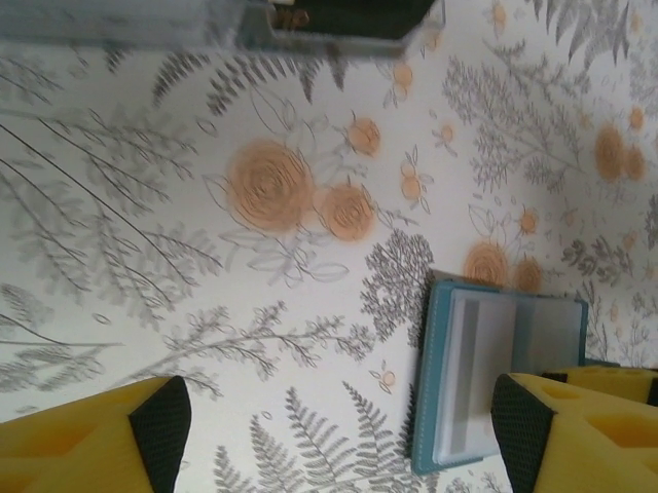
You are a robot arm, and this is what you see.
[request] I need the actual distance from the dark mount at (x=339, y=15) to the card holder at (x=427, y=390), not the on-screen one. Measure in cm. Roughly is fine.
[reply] 19 cm
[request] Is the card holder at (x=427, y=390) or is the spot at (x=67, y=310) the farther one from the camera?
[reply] The card holder at (x=427, y=390)
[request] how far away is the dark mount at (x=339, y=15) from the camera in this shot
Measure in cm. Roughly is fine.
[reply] 17 cm
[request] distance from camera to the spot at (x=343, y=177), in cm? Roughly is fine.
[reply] 20 cm
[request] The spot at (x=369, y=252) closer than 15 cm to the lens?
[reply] No
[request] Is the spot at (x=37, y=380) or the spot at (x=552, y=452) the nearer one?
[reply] The spot at (x=552, y=452)
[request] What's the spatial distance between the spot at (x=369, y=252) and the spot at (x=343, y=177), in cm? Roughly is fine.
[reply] 4 cm
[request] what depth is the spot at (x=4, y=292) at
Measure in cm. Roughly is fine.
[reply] 13 cm
